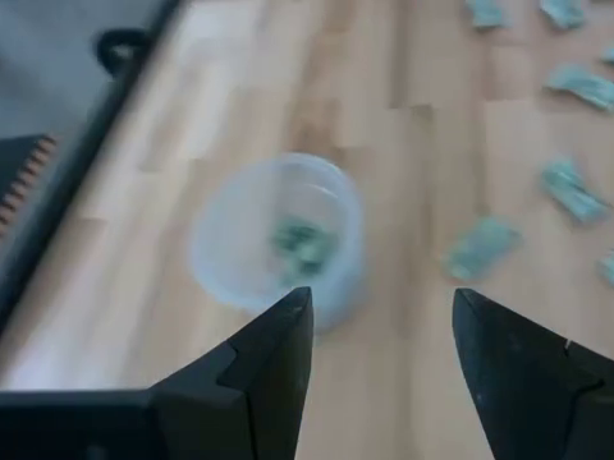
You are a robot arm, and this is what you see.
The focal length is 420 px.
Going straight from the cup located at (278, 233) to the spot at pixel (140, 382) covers fifteen centimetres.
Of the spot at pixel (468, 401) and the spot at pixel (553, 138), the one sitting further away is the spot at pixel (553, 138).
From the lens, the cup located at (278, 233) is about thirty-one centimetres away.
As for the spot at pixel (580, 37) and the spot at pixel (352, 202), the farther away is the spot at pixel (580, 37).
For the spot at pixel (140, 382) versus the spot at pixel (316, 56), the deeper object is the spot at pixel (316, 56).
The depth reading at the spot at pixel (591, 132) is thirty centimetres.
